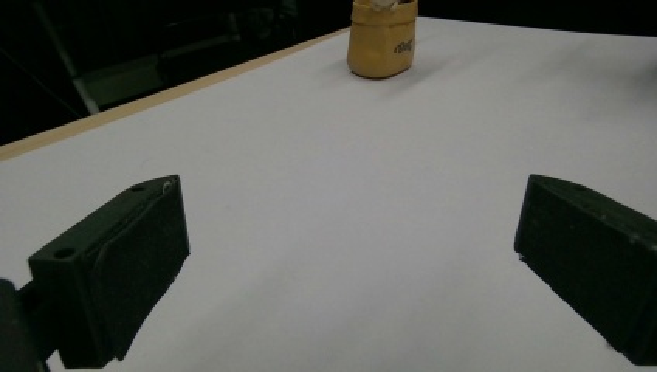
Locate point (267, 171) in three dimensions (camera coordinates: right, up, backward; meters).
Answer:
(-0.048, 0.012, -0.266)

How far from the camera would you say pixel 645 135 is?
26.8 cm

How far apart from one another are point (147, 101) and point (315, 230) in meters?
0.374

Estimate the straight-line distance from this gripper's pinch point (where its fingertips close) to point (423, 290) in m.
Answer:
0.083

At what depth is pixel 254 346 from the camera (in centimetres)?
15.4

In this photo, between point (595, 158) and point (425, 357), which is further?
point (595, 158)

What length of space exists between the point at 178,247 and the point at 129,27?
1686 mm

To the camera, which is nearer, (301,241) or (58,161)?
(301,241)

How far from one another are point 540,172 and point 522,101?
12.4 cm

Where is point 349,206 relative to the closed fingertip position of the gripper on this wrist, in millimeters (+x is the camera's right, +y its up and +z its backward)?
(4, -6, -112)

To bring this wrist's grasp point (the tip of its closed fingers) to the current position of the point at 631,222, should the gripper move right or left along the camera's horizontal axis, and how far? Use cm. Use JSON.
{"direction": "right", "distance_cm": 5.3}

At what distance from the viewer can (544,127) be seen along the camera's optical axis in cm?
28.8

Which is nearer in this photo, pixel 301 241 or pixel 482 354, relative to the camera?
pixel 482 354

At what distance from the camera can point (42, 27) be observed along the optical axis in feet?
3.983

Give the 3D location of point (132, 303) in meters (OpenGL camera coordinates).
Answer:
(-0.040, -0.024, -0.069)

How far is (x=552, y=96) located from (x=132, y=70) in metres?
1.543

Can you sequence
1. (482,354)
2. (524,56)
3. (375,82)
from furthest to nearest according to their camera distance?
(524,56)
(375,82)
(482,354)

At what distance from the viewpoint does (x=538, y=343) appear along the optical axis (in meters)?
0.146

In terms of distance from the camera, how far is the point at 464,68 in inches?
16.12

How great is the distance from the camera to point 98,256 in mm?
60

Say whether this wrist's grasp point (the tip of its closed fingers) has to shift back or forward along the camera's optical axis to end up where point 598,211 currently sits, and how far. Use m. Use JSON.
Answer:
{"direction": "back", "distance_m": 0.041}

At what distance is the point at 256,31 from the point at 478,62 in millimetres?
1487

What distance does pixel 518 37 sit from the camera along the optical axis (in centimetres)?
49.3

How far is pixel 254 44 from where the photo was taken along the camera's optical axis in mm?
1353

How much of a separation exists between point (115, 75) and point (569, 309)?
5.447ft

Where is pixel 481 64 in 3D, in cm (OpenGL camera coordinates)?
(19.2, 15.3, -42.1)

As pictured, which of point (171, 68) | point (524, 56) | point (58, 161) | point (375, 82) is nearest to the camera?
point (58, 161)
